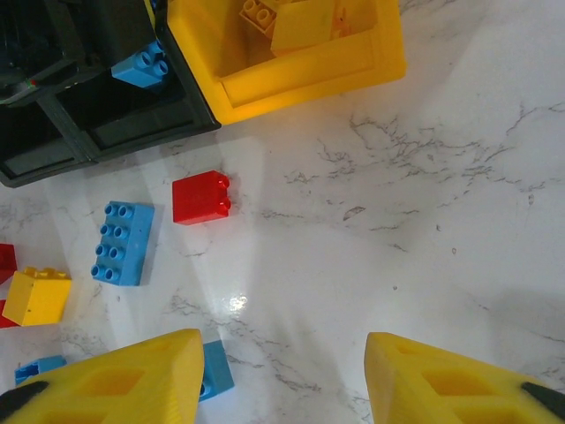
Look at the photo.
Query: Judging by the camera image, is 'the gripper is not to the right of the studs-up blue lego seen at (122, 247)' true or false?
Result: False.
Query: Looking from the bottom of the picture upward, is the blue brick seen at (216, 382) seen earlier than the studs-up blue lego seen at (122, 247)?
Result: Yes.
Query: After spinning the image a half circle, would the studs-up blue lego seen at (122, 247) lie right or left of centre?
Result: Right.
